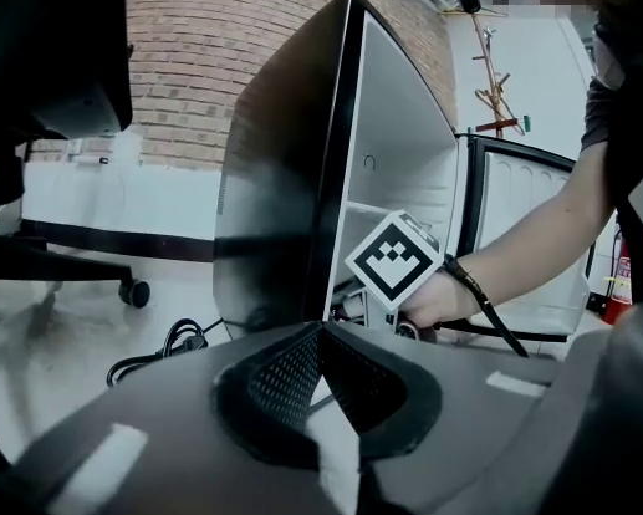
Pixel <355, 239> appears at a camera distance of 470 mm.
The camera is separated from pixel <271, 209> by 173 mm.
Looking through the camera, pixel <332, 111> is about 113 mm away.
Comparing pixel <383, 254> with pixel <478, 101>, the nearer to the camera is pixel <383, 254>.
Pixel <366, 108> lies at roughly 270 mm from the camera.
Measured point to point, pixel <271, 209> and pixel <355, 239> are 326 mm apart.
From the lens, pixel <345, 185> is about 120 mm away.
A straight line from pixel <366, 108> to pixel <345, 185> would be 271 mm long.
